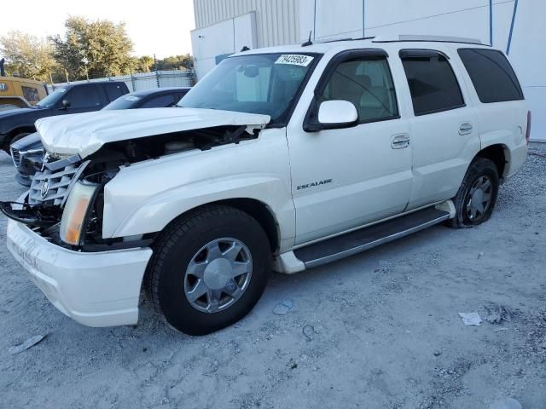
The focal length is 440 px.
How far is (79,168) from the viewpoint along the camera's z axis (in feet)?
8.55

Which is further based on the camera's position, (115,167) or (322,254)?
(322,254)

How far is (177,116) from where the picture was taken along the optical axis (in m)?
2.87

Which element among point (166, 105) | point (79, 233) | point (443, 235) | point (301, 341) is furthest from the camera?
point (166, 105)

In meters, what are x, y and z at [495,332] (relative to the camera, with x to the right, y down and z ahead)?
(1.44, 0.83, 2.83)

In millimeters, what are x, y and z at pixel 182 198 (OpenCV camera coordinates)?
(-530, -32, 2541)

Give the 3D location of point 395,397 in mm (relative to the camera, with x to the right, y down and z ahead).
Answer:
(654, 1032, 2328)

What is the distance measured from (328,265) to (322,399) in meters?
1.69

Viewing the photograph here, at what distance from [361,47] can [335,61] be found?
367 millimetres

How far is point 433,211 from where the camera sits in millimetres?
4316

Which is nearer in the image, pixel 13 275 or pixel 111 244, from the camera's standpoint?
pixel 111 244

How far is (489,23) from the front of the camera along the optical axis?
28.1 ft

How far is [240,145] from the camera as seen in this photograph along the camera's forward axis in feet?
9.34

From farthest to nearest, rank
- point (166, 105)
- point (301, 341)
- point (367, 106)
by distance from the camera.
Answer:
point (166, 105) → point (367, 106) → point (301, 341)

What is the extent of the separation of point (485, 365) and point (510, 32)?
7922 mm

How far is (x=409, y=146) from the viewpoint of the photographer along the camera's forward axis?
12.0 feet

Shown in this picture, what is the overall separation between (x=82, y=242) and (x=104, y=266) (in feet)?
0.60

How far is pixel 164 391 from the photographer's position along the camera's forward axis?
246 centimetres

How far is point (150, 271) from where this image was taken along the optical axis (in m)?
2.63

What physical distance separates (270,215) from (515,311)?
1854 millimetres

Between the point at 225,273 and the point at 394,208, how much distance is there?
1704 mm

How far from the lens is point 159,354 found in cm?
280

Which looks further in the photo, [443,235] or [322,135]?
[443,235]
